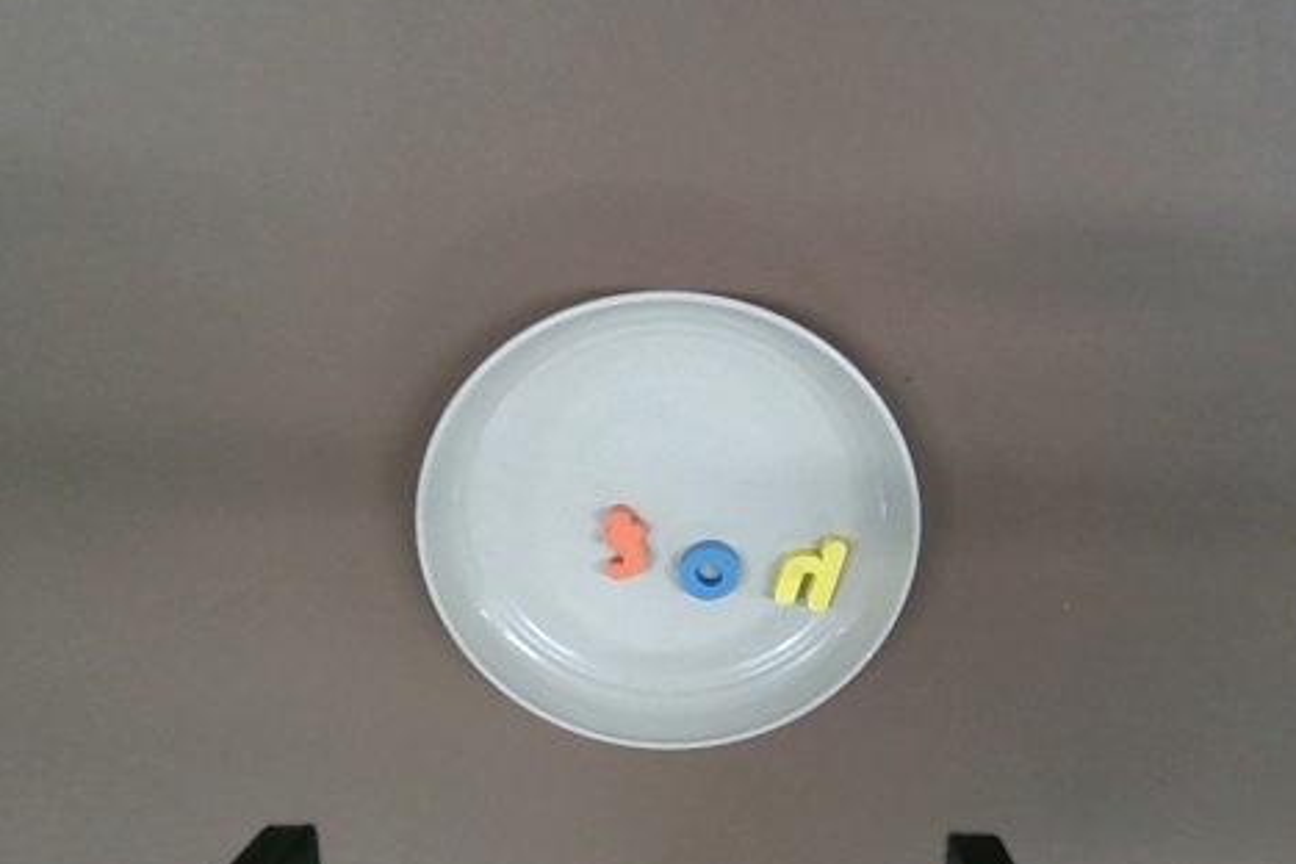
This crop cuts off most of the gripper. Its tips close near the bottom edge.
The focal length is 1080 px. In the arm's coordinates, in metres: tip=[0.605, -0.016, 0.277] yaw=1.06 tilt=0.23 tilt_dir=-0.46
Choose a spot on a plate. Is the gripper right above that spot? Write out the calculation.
Plate: pixel (690, 436)
Where the gripper would land: (667, 381)
Offset right in the image ≈ 0.009 m
Offset up in the image ≈ -0.024 m
Image right, in the arm's axes = (cos(yaw), sin(yaw)) = (cos(1.06), sin(1.06)) = (0.489, 0.872)
Image up, in the arm's axes = (-sin(yaw), cos(yaw)) = (-0.872, 0.489)
Move = offset right * image right + offset up * image up = 0.009 * (0.489, 0.872) + (-0.024) * (-0.872, 0.489) = (0.025, -0.004) m
New position = tip + move = (0.605, -0.016) + (0.025, -0.004) = (0.630, -0.020) m
Length of the move = sqrt(0.025^2 + (-0.004)^2) = 0.025 m
Lined up (within 0.02 m)? 0.025 >= 0.02, so no
